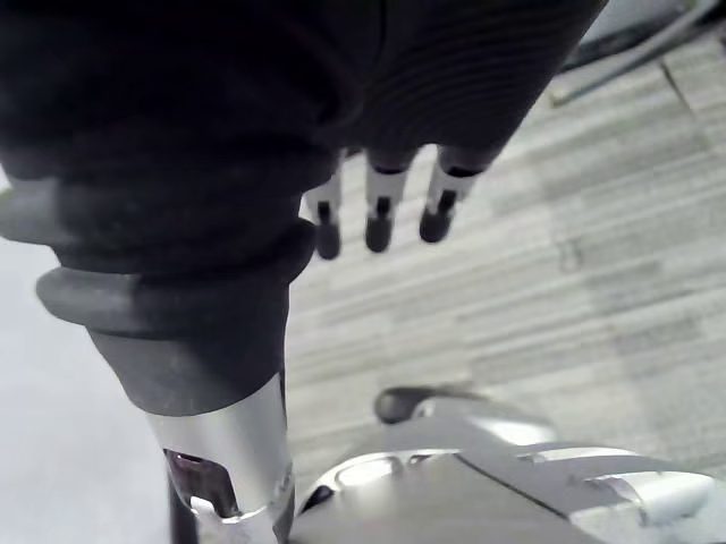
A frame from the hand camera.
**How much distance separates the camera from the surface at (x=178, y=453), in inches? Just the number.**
3.1

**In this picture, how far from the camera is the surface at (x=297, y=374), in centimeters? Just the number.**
64.1

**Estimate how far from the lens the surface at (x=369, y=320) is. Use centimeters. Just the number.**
62.9

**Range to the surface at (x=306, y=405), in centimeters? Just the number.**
62.2

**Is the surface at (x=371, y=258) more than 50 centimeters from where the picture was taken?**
yep

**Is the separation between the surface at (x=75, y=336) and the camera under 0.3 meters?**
nope

